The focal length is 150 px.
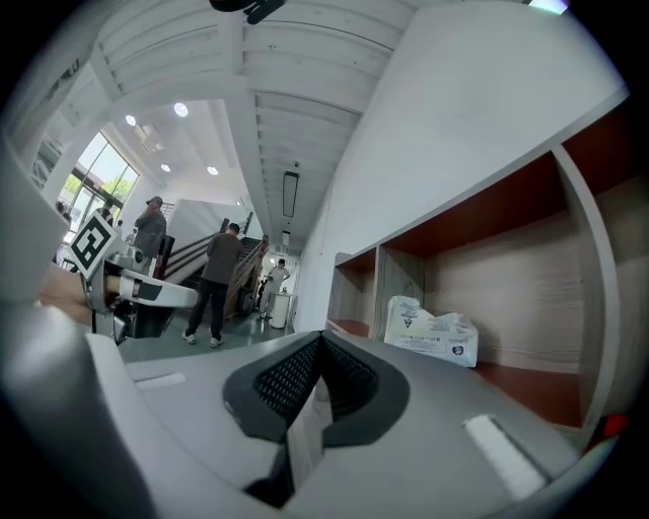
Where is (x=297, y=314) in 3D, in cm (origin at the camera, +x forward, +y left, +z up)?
(279.0, 49.1, -107.1)

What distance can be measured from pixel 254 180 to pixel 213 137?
3828mm

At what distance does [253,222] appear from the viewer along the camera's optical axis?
19.447 feet

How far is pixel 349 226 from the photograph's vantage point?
96.2 cm

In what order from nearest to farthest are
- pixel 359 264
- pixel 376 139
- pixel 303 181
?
pixel 359 264 → pixel 376 139 → pixel 303 181

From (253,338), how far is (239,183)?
20.847ft

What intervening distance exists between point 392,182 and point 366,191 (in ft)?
0.876

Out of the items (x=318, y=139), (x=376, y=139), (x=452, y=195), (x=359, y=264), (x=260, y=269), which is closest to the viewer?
(x=452, y=195)

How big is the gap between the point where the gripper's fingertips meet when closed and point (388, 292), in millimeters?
228

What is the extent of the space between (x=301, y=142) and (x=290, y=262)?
3028 mm

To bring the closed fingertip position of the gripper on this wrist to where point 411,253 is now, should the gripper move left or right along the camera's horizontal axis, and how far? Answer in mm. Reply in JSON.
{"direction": "right", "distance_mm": 208}

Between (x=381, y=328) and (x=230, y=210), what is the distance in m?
5.628

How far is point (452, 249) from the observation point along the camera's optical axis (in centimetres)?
25.7

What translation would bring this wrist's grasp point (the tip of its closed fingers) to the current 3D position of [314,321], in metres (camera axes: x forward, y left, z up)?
(1.231, 0.072, -0.527)

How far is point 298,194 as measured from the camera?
8.695 feet

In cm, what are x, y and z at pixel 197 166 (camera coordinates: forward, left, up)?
(485.4, 540.2, 393.6)

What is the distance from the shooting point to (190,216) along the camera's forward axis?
255.6 centimetres

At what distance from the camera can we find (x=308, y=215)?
3315mm

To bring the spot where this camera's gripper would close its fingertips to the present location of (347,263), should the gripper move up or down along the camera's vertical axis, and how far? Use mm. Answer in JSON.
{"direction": "up", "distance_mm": 38}

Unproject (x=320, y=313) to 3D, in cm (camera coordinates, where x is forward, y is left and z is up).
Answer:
(121.4, 2.1, -45.4)

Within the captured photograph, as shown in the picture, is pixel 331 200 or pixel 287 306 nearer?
pixel 331 200

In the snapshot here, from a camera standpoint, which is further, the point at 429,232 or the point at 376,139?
the point at 376,139

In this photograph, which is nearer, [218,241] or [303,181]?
[218,241]

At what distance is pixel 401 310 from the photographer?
8.53 inches

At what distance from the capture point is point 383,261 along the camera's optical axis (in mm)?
300

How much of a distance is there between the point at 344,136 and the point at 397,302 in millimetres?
1949

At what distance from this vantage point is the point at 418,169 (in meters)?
0.395
